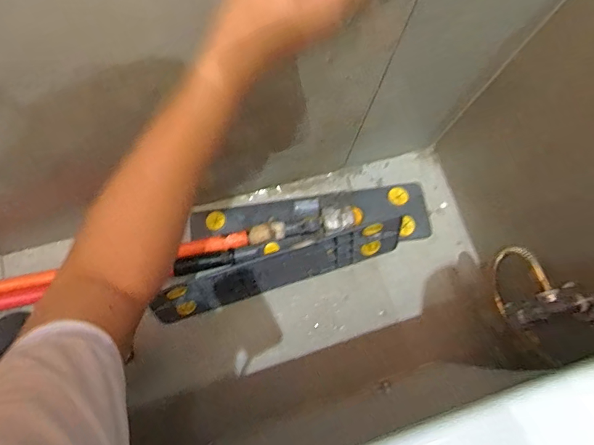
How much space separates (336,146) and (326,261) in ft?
0.58

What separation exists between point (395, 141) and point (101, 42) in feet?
1.67

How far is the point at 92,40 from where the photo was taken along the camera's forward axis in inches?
11.14

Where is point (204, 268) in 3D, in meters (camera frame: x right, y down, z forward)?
(-0.139, 0.069, 0.609)

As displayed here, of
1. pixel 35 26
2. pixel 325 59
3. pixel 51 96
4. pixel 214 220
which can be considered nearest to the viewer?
pixel 35 26

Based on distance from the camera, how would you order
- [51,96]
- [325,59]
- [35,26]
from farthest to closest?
[325,59], [51,96], [35,26]

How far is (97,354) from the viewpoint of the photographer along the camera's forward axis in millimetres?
255

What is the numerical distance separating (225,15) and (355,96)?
0.858 ft

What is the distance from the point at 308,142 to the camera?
0.58 m

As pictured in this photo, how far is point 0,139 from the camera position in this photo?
360 millimetres

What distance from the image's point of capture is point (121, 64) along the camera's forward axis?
316mm

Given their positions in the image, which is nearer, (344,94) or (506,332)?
(344,94)

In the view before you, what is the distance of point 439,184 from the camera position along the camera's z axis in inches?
28.37

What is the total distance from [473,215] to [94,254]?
1.934ft

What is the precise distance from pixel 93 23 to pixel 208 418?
0.58m

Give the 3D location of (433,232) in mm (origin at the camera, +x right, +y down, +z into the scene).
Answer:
(220, 16, 696)

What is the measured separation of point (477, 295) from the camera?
68.2 centimetres

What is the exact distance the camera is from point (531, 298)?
51.0 centimetres

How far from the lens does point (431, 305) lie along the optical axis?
0.71 metres

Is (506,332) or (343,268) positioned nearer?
(506,332)

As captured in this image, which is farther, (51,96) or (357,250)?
(357,250)

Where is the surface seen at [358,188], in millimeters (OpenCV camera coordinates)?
(102, -58, 711)

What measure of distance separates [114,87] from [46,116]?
72 mm
